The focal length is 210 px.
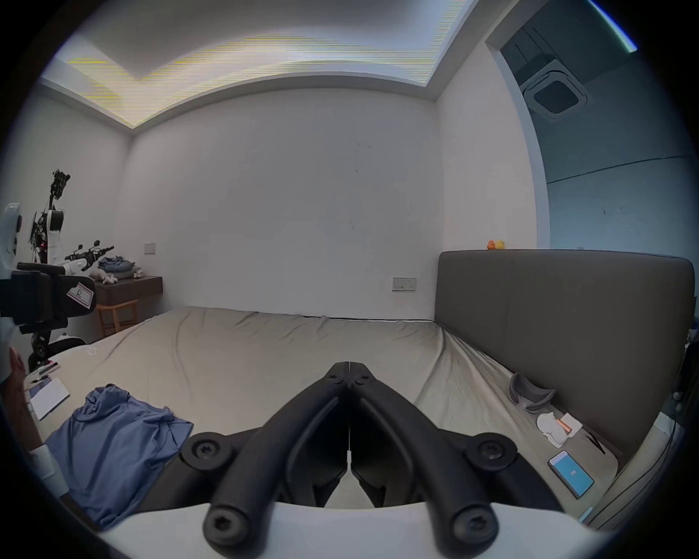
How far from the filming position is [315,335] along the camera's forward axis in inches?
43.19

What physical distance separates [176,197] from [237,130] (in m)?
0.742

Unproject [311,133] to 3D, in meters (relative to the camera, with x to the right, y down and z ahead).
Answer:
(-0.280, -1.098, 1.286)

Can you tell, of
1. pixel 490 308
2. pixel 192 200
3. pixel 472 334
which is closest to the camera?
pixel 490 308

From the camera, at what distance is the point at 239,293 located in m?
1.382

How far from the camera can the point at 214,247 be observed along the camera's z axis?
4.362ft

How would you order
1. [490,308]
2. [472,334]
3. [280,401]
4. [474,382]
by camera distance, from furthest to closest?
[472,334] > [490,308] > [474,382] > [280,401]

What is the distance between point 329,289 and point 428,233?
822 millimetres

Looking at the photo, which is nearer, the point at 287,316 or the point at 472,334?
the point at 472,334

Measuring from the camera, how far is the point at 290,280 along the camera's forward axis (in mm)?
1397

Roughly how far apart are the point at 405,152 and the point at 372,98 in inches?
23.30

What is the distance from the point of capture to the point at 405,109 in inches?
51.22

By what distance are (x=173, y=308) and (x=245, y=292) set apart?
2.573ft

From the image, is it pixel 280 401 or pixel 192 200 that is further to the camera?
pixel 192 200

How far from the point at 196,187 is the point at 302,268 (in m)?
1.123

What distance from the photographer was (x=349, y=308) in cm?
144.3

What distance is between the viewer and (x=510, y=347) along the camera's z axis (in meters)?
0.651

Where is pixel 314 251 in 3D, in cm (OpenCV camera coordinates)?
(-23.5, -19.6, 138.7)

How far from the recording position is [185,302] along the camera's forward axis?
4.467ft

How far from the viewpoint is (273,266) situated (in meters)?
1.379

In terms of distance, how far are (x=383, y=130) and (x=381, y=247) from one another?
93.2 centimetres

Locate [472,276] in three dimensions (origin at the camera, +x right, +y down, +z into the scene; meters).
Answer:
(0.655, -0.020, 0.977)

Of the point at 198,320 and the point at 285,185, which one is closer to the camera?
the point at 198,320
